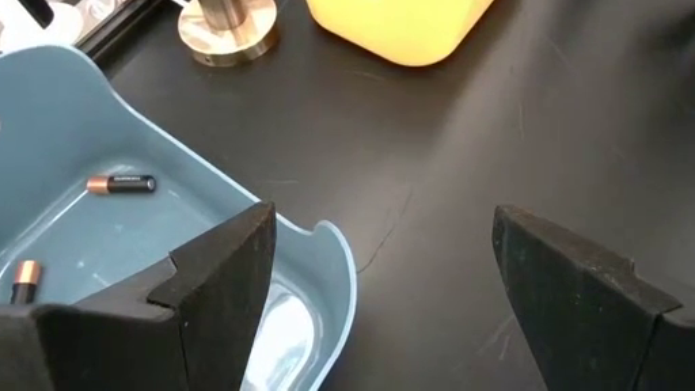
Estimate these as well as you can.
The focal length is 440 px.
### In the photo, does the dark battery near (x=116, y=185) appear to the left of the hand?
yes

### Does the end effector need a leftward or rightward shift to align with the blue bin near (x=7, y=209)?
left

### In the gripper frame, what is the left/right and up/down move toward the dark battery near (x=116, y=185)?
20 cm left, 9 cm down

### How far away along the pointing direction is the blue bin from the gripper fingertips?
about 20 cm

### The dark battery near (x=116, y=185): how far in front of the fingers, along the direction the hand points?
about 23 cm

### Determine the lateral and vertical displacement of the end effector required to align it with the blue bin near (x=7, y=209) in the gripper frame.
27 cm left, 10 cm down

